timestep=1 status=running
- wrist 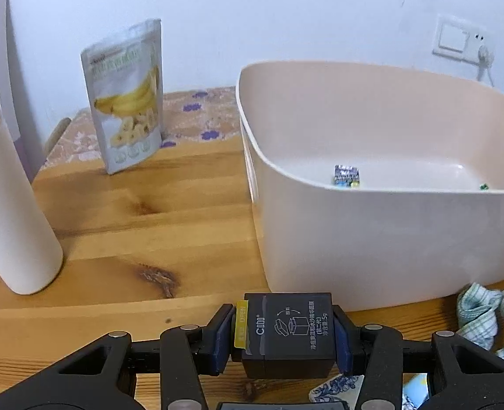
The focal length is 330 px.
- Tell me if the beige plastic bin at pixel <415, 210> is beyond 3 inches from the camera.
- yes
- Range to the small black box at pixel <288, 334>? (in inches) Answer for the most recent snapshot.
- Looks like 4.6 inches.
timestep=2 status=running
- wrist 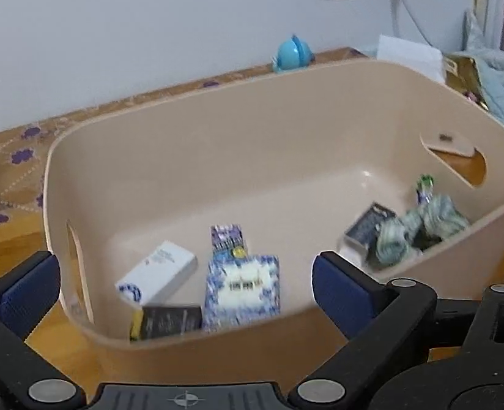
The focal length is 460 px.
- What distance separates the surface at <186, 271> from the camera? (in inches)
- Looks like 13.4 inches.
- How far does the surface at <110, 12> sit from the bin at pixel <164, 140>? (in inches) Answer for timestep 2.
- About 11.1 inches apart.
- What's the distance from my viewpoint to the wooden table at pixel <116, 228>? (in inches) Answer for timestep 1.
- Looks like 11.3 inches.
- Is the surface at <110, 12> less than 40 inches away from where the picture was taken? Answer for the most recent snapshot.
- yes
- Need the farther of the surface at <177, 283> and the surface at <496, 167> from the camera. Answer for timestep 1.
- The more distant is the surface at <496, 167>.
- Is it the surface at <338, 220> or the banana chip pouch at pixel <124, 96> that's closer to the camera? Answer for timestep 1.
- The surface at <338, 220> is in front.
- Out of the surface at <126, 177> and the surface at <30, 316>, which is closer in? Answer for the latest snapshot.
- the surface at <30, 316>
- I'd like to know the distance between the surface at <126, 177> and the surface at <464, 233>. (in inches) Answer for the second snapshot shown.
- About 9.7 inches apart.
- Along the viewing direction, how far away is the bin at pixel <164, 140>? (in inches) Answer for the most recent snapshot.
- Depth: 13.5 inches.
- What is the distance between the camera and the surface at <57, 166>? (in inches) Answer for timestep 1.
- Close to 14.9 inches.
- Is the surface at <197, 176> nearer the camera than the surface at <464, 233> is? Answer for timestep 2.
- no
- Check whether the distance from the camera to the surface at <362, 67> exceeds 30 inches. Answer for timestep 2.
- no
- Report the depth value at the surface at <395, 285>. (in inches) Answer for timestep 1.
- The surface at <395, 285> sits about 7.2 inches away.
